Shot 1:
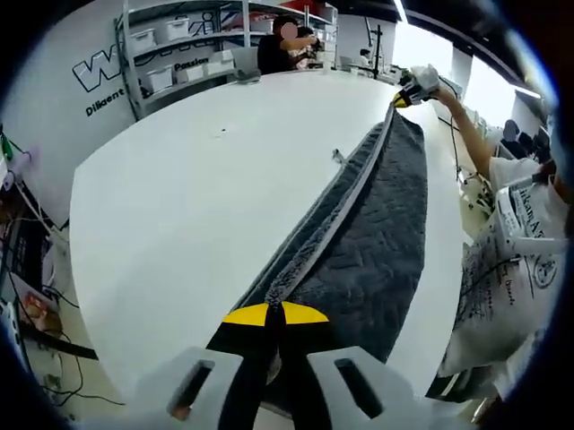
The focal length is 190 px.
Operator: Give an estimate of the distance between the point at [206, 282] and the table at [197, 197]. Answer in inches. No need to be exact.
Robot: Approx. 6 inches.
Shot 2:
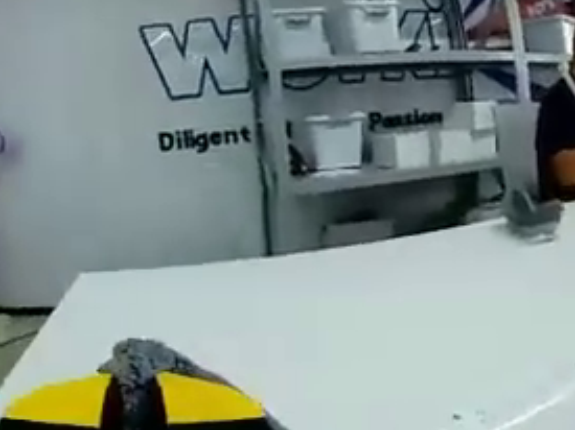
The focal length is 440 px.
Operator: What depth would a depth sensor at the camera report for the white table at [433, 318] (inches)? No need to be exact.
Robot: Approx. 24 inches.
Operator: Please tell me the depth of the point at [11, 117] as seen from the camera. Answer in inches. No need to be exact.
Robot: Approx. 80 inches.
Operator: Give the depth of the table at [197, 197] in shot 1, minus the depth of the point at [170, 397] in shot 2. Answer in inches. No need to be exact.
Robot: 7 inches.
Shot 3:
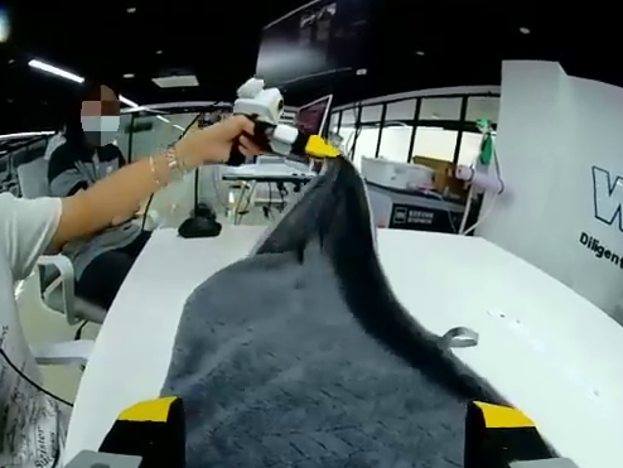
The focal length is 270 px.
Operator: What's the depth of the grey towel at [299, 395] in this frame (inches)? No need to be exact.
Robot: Approx. 7 inches.
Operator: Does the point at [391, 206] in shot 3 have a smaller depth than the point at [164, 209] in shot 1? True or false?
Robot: False.
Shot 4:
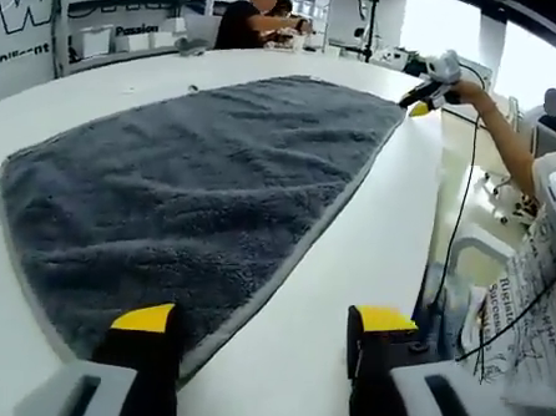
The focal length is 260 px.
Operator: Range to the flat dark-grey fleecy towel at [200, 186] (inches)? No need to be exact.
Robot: Approx. 8 inches.
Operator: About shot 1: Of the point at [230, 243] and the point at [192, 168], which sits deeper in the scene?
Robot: The point at [192, 168].
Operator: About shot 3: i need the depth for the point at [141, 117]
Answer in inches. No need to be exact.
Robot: Approx. 203 inches.
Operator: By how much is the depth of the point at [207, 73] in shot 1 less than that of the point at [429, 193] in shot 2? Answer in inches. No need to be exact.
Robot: 46 inches.
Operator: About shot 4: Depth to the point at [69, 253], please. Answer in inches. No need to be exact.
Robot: Approx. 5 inches.
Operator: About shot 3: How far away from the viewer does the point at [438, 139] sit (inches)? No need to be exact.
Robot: Approx. 141 inches.
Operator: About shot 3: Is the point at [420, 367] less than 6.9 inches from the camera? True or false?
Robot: False.
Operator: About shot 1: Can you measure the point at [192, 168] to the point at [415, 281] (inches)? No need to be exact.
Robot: Approx. 16 inches.
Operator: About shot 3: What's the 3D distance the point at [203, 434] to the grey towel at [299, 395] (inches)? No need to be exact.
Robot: Approx. 3 inches.
